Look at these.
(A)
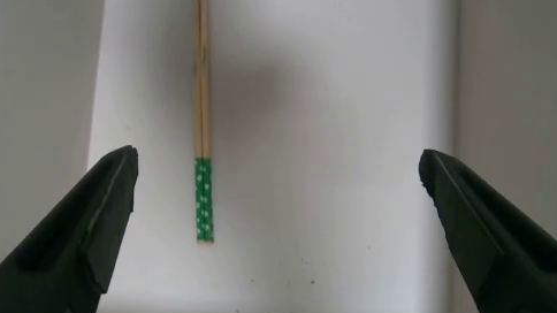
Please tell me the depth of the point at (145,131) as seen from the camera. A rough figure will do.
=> 34 cm
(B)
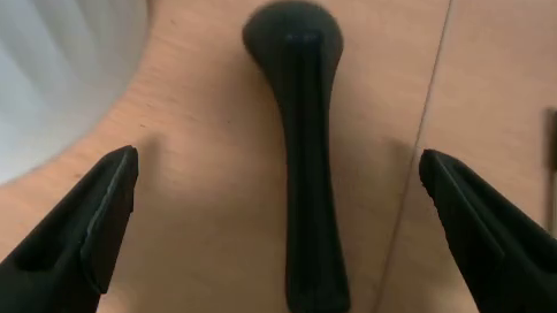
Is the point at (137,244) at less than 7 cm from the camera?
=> no
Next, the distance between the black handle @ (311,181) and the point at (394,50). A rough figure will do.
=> 11 cm
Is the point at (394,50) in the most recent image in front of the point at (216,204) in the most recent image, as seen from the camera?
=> no
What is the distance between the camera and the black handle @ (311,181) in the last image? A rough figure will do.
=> 17 cm
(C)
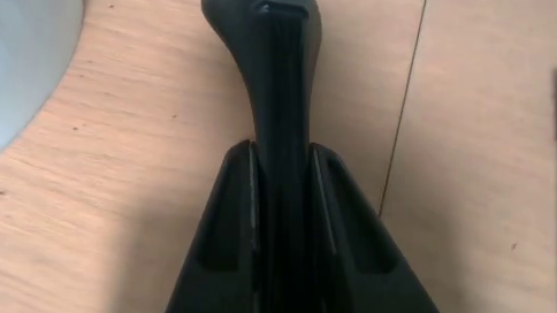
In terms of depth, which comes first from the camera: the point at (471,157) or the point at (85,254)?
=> the point at (85,254)
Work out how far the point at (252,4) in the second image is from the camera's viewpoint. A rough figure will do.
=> 23 cm
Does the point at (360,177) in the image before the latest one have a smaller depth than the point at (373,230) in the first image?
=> yes
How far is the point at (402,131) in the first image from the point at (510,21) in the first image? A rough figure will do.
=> 12 cm
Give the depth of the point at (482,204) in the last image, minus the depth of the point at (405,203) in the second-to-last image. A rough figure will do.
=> -3 cm
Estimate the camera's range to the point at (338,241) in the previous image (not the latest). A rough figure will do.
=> 17 cm
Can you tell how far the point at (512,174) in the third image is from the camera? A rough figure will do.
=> 17 cm
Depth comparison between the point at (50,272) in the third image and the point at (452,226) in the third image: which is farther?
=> the point at (452,226) in the third image
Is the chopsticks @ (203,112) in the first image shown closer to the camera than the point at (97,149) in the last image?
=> no
